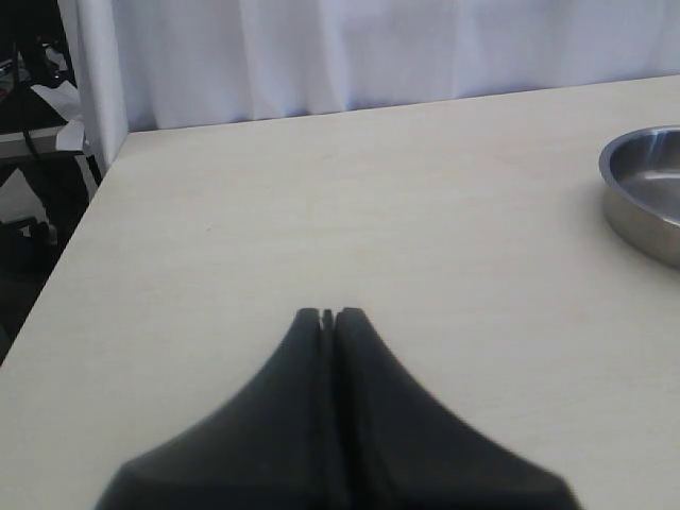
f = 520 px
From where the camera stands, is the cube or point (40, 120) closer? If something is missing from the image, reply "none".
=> none
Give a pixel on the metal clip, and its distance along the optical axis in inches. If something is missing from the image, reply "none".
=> none
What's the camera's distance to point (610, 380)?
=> 12.1 inches
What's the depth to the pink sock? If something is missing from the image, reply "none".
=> none
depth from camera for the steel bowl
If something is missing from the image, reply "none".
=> 14.8 inches
